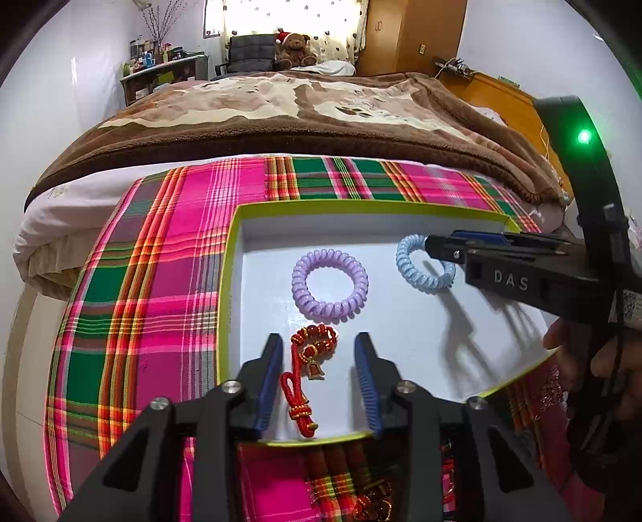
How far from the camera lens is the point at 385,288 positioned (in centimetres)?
16.9

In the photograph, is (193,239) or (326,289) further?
(193,239)

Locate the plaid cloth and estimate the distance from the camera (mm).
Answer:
(160, 281), 156 mm

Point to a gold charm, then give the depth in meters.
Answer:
[309, 369], 0.126 meters

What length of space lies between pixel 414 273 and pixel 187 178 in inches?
9.86

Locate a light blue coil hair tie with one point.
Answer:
(421, 263)

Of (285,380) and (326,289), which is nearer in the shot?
(285,380)

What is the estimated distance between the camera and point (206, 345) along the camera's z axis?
133 mm

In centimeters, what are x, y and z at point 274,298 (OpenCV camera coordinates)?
(-2.8, 1.4, 15.7)

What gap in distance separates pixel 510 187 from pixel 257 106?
2.461ft

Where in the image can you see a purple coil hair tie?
[329, 289]

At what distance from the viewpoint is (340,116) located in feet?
2.03

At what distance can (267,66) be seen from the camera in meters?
1.50

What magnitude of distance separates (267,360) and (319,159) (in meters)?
0.25

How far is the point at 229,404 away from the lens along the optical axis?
69 millimetres

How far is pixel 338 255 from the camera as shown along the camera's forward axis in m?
0.17

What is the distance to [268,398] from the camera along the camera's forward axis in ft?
0.27

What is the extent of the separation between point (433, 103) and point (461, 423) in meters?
1.51

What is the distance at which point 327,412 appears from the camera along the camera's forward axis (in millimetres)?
115

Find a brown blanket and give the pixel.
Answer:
[280,117]

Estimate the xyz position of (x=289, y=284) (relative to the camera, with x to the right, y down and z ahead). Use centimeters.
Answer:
(-1.8, 0.6, 16.4)

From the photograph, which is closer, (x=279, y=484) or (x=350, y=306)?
(x=279, y=484)
